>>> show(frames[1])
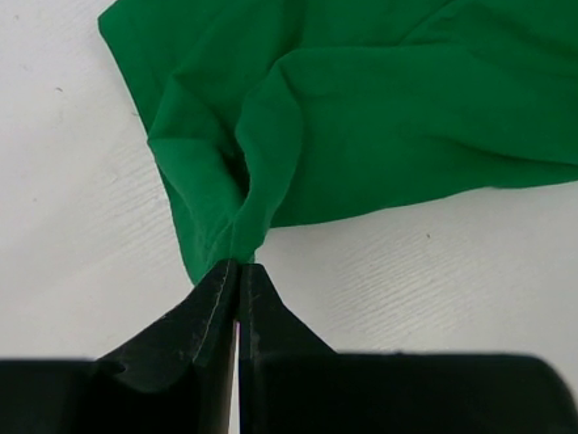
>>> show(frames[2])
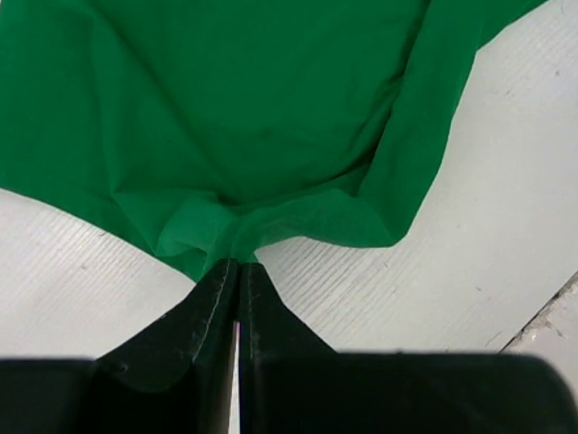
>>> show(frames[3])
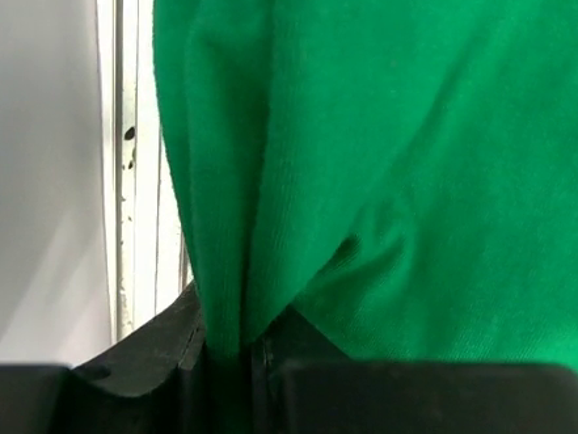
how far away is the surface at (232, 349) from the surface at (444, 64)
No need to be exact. around 4 inches
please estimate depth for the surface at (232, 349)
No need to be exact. around 4 inches
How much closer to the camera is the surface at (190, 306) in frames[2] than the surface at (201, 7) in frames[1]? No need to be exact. 8 inches
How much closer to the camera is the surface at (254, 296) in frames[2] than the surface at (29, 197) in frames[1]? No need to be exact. 8 inches
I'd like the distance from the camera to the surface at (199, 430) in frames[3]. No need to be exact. around 3 inches
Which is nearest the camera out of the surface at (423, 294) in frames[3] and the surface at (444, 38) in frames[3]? the surface at (444, 38) in frames[3]
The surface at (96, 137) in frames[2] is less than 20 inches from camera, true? yep
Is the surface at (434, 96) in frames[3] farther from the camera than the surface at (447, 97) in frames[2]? nope
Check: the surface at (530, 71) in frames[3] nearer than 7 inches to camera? yep
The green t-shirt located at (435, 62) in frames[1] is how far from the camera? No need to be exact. around 12 inches
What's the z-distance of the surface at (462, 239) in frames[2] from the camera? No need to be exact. around 14 inches
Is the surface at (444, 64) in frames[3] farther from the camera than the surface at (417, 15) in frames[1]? nope
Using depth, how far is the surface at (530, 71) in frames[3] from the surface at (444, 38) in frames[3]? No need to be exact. around 1 inch
